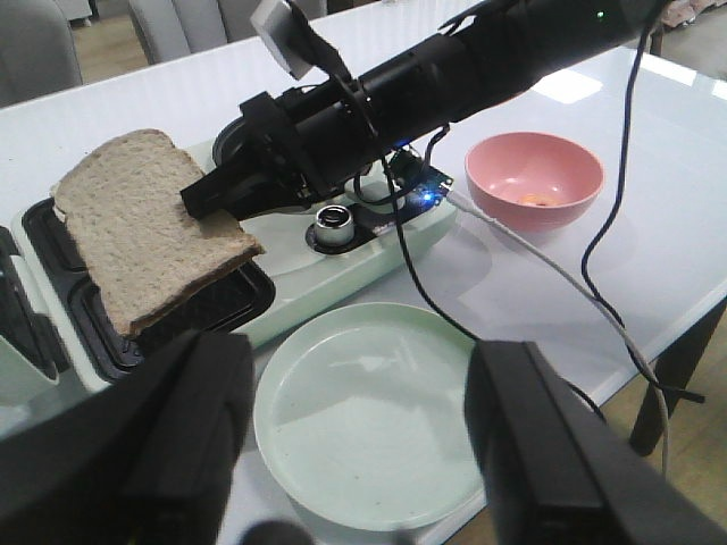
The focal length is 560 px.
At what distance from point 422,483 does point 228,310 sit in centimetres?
18.5

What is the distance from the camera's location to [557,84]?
31.90 inches

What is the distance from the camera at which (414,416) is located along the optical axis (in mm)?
415

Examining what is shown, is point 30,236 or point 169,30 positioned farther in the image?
point 169,30

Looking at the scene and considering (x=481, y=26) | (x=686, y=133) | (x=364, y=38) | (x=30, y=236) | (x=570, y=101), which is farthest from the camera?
(x=364, y=38)

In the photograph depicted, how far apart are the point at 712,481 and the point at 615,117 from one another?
0.907 meters

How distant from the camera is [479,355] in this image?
0.339ft

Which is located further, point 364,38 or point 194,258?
point 364,38

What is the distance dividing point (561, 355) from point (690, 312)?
0.131 meters

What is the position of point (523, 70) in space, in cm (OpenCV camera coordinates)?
(10.0, -11.2, 35.4)

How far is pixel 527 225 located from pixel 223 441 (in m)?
0.480

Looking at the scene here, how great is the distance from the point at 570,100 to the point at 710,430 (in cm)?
94.7

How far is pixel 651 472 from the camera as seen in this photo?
7.5 cm

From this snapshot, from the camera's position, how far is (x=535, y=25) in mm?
339

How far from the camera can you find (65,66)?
1119mm

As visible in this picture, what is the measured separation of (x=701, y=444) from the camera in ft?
4.117

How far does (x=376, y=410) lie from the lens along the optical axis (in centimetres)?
41.9

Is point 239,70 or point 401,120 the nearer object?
point 401,120

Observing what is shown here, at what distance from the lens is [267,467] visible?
14.41 inches

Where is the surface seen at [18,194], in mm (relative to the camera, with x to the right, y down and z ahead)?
(-393, -60, 638)

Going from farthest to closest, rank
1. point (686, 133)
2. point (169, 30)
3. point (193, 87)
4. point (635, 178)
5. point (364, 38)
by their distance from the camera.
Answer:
point (169, 30) > point (364, 38) > point (193, 87) > point (686, 133) > point (635, 178)

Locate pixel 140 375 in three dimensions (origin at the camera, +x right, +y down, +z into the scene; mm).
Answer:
(-36, 20, 89)

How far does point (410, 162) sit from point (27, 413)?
0.354m
